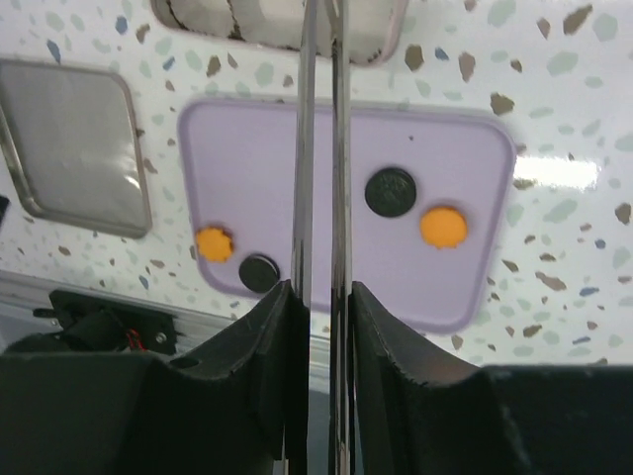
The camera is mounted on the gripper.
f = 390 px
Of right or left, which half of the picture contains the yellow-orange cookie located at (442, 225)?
right
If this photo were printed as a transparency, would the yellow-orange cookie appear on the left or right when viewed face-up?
right
